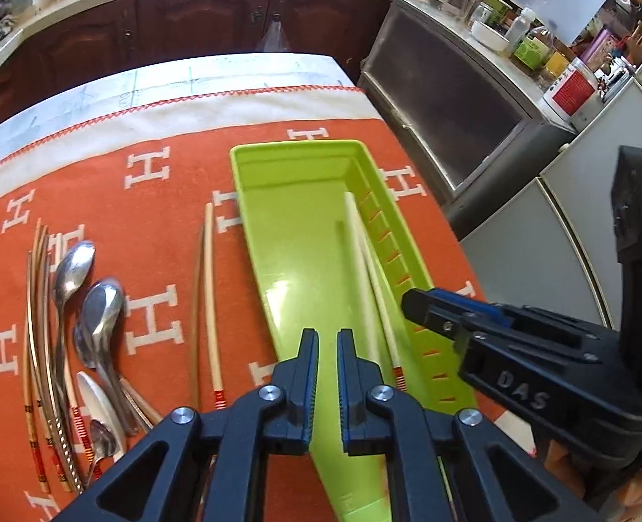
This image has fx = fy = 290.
Question: Camera distance of the surface at (332, 321)? Use a full sentence.
Answer: As far as I can tell, the surface at (332, 321) is 0.215 m from the camera.

Question: Is distance camera to the surface at (457, 30) smaller than 1 m?
Answer: yes

Question: In this image, which is closer: the cloth at (151, 226) or the spoons at (100, 310)? Use a full sentence.
Answer: Comparing the cloth at (151, 226) and the spoons at (100, 310), the smaller distance from the camera belongs to the spoons.

Question: is the camera less than 0.6 m away from the tray at (292, 226)
Answer: yes

Question: Which object, the surface at (400, 264) or the surface at (156, 331), has more distance to the camera? Use a full sentence.
Answer: In terms of distance to the camera, between the surface at (400, 264) and the surface at (156, 331) the larger belongs to the surface at (400, 264).

Question: is the surface at (201, 447) behind the surface at (168, 135) depth-wise
Answer: no

Question: camera to the surface at (506, 208) distance pls
Use a full sentence.
Answer: In camera coordinates, the surface at (506, 208) has a depth of 0.551 m.

